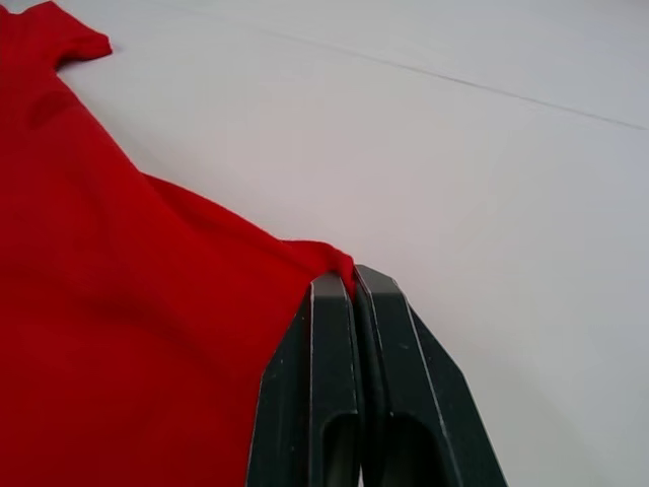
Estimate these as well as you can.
direct distance the spot at pixel (344,340)–the spot at pixel (177,206) (centimetres): 10.5
direct distance the spot at pixel (593,116)–the spot at pixel (137,174) (centimetres): 22.7
direct distance the spot at pixel (171,187)–the spot at pixel (48,97) (centimetres): 11.6
the spot at pixel (177,206) depth from viewpoint (centimetres): 14.8
the spot at pixel (137,174) depth from viewpoint (centimetres): 16.2
range to the spot at pixel (344,340) (centimetres): 6.5
